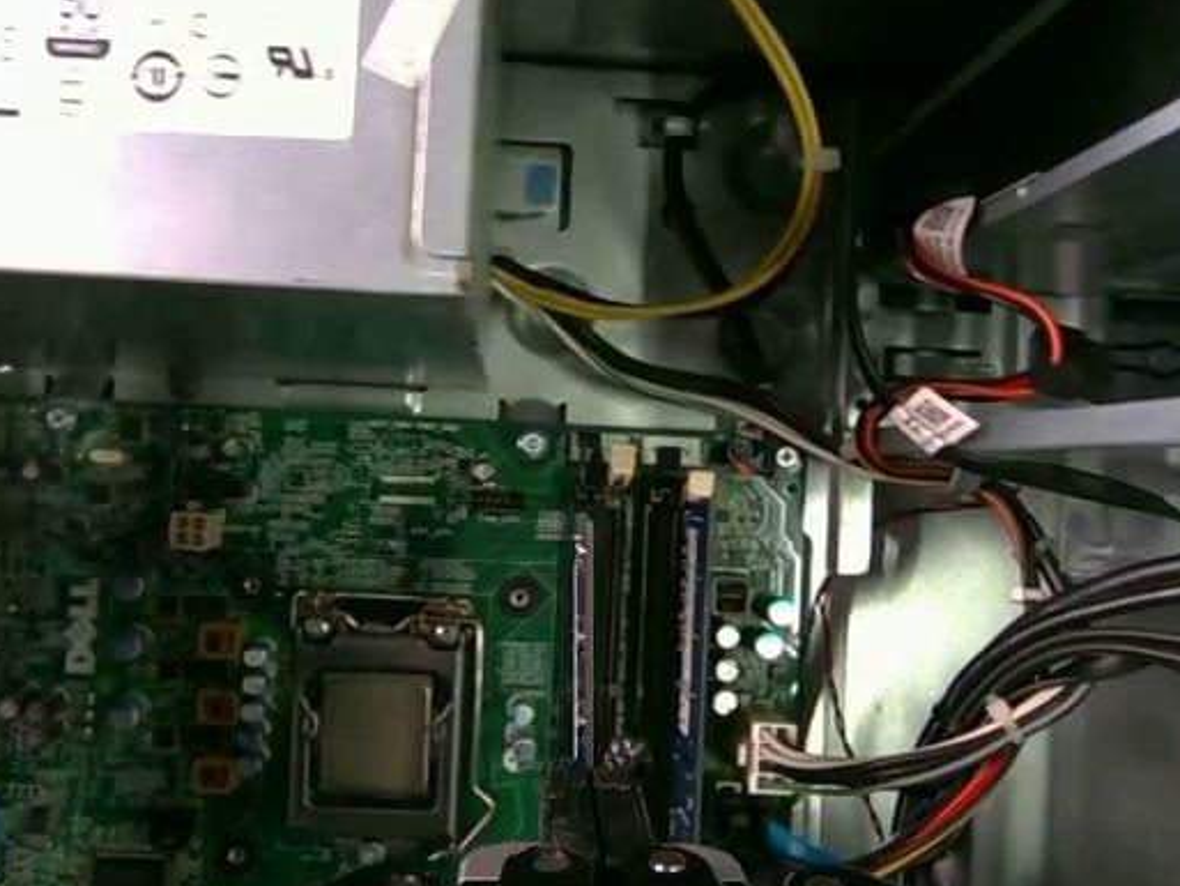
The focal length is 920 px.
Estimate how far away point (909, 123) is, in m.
0.24
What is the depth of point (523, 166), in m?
0.27
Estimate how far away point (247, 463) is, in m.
0.26
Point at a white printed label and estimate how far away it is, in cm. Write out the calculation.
Position in the image: (939, 233)
Endpoints: (937, 264), (946, 203)
Span in pixels = √((946 − 937)² + (264 − 203)²) = 62 px
True span ≈ 1.4 cm
Distance from the camera = focal length × true span / span in pixels = 920 × 1.4 / 62 = 20.8 cm
